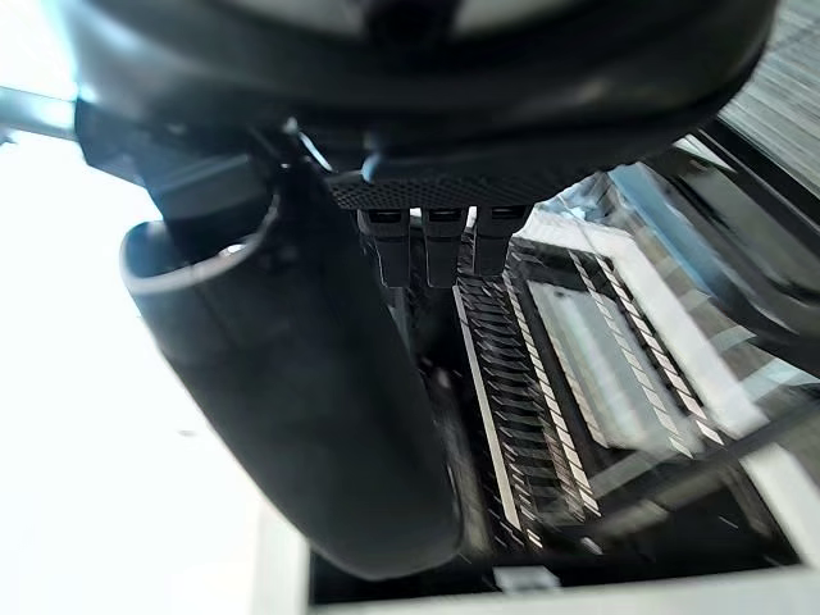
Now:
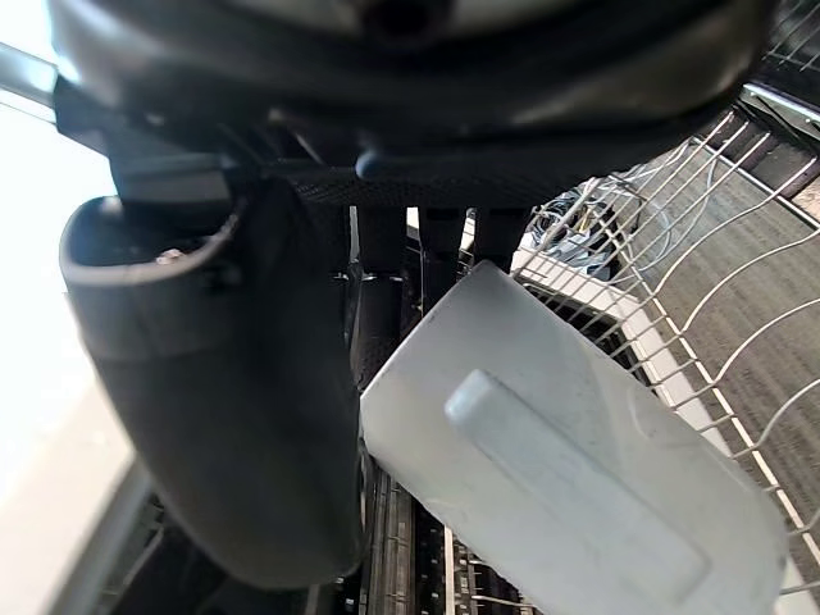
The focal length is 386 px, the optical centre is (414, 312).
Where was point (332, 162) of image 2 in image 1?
on the gripper
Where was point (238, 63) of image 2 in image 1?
on the gripper
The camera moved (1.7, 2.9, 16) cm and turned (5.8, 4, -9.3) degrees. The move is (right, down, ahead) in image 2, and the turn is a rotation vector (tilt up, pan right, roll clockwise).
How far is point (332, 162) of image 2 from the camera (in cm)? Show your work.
Match in image 1: it moves with the camera, so can't triangulate
Depth: about 6.0 cm
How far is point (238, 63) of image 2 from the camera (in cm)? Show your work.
Match in image 1: it moves with the camera, so can't triangulate
Depth: about 4.6 cm
